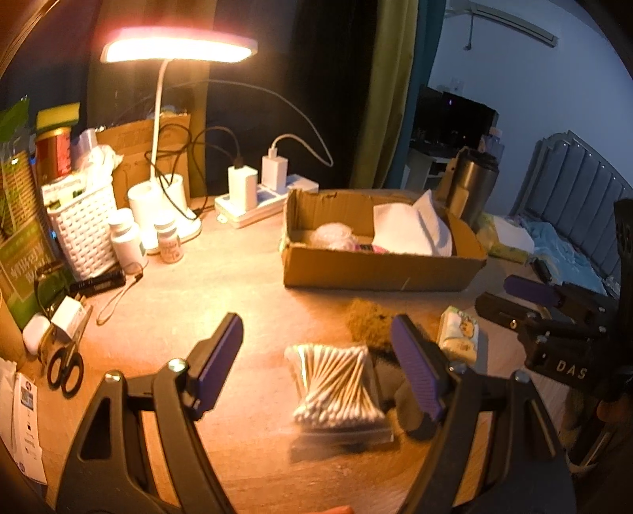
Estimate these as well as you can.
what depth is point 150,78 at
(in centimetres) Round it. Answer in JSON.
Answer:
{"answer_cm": 27}
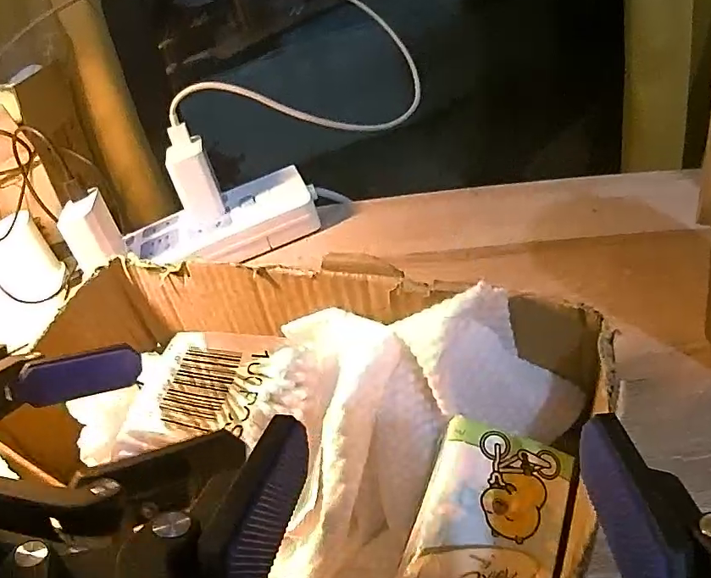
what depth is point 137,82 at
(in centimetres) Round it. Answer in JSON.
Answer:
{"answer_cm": 51}
